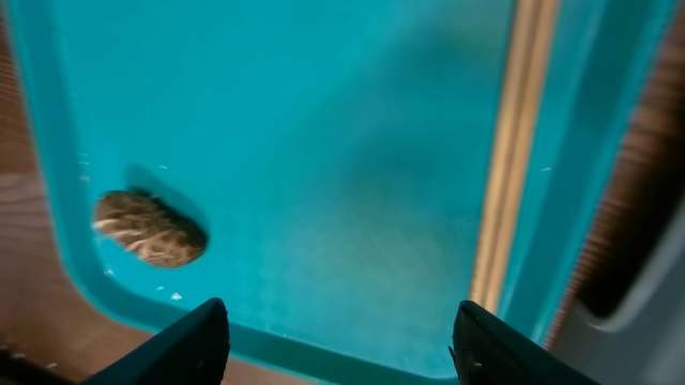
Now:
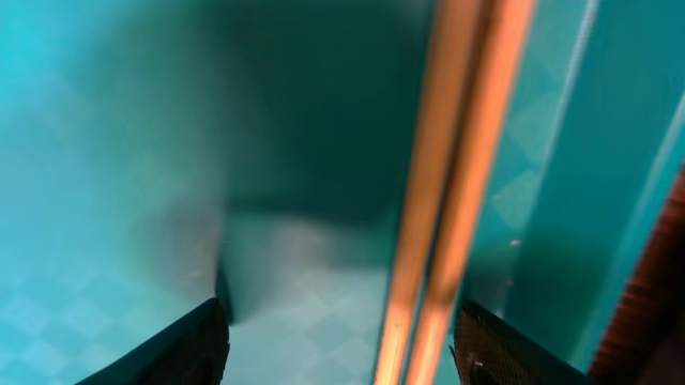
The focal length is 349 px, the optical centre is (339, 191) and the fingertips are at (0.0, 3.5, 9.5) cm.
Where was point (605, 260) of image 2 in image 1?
[584, 189]
